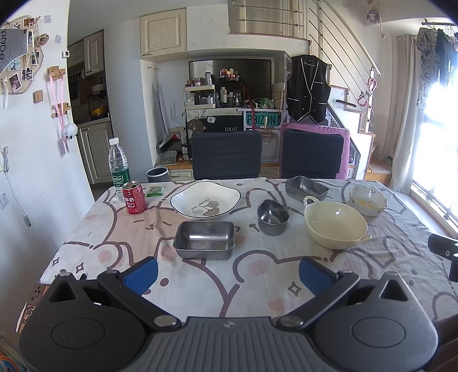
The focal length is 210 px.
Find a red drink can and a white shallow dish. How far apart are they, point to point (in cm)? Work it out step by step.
Red drink can: pixel (134, 201), depth: about 61.4 cm
White shallow dish: pixel (205, 202), depth: about 68.8 cm
Difference across the image: about 21.7 cm
Depth difference = 68.8 - 61.4 = 7.4 cm
Straight-line distance = sqrt(difference across the image^2 + depth difference^2) = sqrt(21.7^2 + 7.4^2) = 22.9 cm
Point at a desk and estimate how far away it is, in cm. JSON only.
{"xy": [257, 274], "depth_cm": 43.7}
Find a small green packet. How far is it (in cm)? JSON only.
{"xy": [154, 191], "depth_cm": 76.0}
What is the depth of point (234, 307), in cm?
37.0
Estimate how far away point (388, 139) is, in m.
2.43
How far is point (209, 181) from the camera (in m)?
0.80
